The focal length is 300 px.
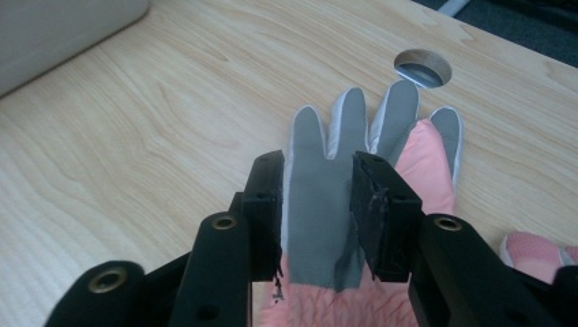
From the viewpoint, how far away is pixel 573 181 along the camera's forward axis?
0.203 meters

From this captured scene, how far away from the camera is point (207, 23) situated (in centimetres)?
29.5

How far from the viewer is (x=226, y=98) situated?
24.4cm

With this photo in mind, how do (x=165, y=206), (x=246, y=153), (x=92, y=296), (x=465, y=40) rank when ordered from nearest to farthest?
1. (x=92, y=296)
2. (x=165, y=206)
3. (x=246, y=153)
4. (x=465, y=40)

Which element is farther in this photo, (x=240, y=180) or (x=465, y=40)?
(x=465, y=40)

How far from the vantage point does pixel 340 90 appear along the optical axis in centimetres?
24.7

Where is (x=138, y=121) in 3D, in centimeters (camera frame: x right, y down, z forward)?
(-11.8, -3.2, 23.2)

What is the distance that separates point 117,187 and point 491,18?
1544 mm

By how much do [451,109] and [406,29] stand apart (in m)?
0.125

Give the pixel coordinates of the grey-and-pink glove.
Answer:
(321, 225)

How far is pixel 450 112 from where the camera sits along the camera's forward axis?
20.5cm

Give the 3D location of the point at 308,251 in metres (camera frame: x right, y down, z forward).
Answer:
(0.010, 0.042, 0.141)

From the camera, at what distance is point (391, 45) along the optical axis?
27.6cm

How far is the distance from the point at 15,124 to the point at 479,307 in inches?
12.26

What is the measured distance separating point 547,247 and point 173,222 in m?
0.218

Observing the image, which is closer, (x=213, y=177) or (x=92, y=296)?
(x=92, y=296)

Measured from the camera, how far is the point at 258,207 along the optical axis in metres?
0.075

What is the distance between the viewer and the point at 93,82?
0.255m
